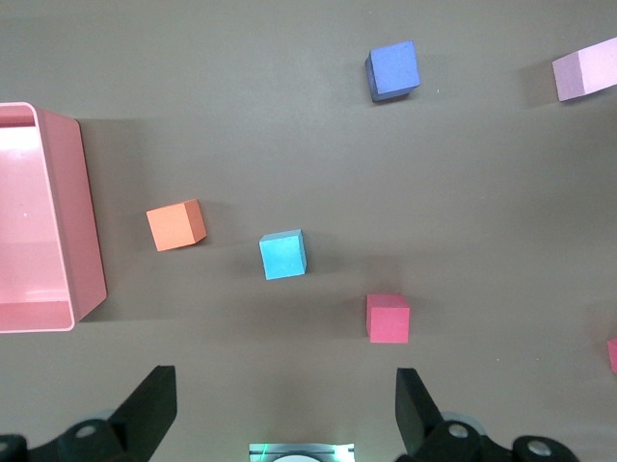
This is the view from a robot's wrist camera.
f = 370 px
Pixel 236,284 sits 62.8 centimetres from the camera.
Pixel 260,296 sits 63.2 centimetres from the camera.
Pixel 21,221 sits 61.3 centimetres from the camera.
Pixel 528,379 sits 64.7 centimetres from the camera.
